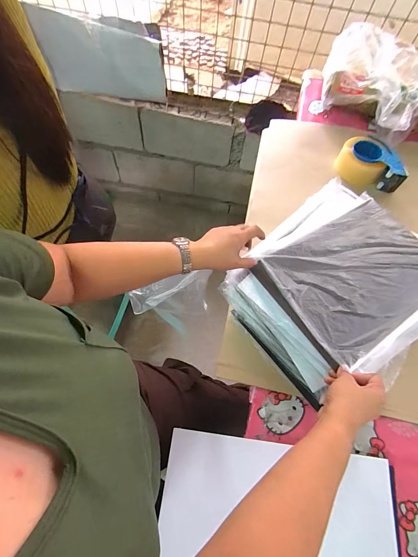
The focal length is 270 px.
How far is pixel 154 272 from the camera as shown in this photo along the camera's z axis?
17.23 inches

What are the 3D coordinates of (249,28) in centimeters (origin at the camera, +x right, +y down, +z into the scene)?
(12.7, -77.9, 91.2)

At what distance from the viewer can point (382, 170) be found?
71.6cm

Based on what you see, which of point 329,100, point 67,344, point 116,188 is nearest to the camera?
point 67,344

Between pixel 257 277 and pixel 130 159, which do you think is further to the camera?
pixel 130 159

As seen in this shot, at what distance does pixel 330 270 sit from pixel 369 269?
0.084 m

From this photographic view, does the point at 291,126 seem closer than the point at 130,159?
Yes

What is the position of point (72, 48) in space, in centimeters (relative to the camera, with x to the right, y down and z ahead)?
(-47.5, -79.3, 99.2)

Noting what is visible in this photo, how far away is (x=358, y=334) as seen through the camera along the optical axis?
47.8 cm

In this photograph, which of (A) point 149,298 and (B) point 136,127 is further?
(B) point 136,127

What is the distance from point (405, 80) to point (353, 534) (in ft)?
3.590

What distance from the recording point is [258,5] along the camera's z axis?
86.2 cm

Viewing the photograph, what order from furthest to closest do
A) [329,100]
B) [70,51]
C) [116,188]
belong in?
[116,188] → [70,51] → [329,100]

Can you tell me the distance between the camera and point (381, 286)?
0.535 m

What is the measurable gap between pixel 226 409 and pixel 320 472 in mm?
289

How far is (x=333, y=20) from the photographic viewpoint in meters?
0.855

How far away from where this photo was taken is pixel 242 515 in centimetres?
26.4

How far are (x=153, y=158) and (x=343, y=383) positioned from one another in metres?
1.250

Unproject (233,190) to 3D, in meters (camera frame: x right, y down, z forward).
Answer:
(0.123, -0.439, 1.424)

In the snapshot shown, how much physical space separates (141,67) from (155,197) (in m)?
0.599

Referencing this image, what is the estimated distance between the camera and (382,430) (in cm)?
47.9

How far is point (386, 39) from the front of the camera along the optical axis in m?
0.820

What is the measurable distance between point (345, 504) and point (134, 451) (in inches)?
16.56
